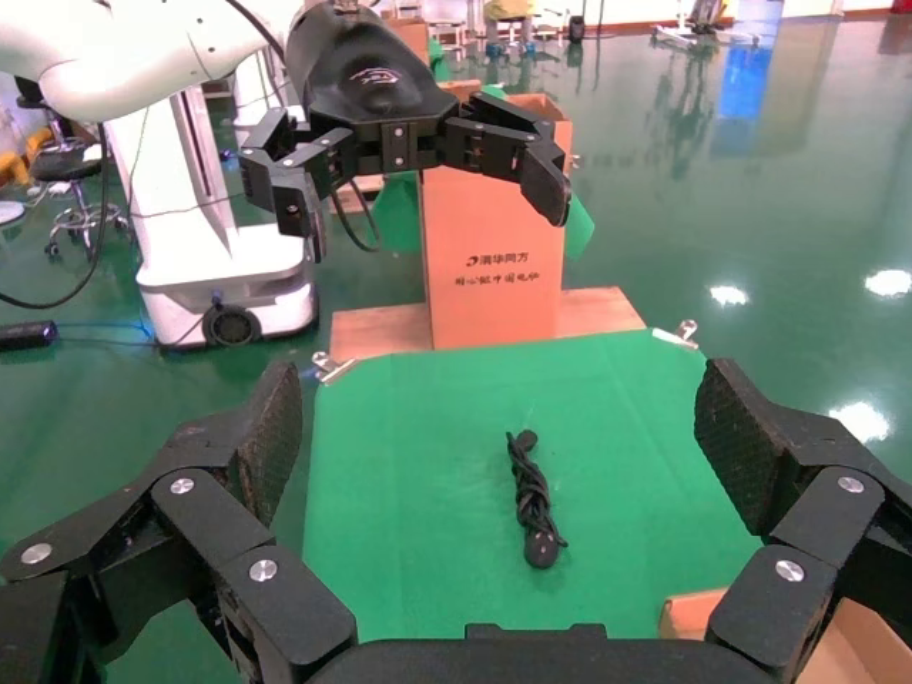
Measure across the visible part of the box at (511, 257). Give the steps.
Actual size ≈ 21.4 cm
Opposite edges: (425, 257), (563, 257)
Size in the image = 563 − 425 = 138 px
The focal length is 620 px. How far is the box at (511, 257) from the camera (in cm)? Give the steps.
Depth = focal length × actual size / size in the image = 620 × 21.4 / 138 = 96.1 cm
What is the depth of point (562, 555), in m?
0.663
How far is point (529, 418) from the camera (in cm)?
85.3
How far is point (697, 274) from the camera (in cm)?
120.7
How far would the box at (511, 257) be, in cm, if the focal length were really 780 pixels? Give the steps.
Depth = focal length × actual size / size in the image = 780 × 21.4 / 138 = 121.0 cm
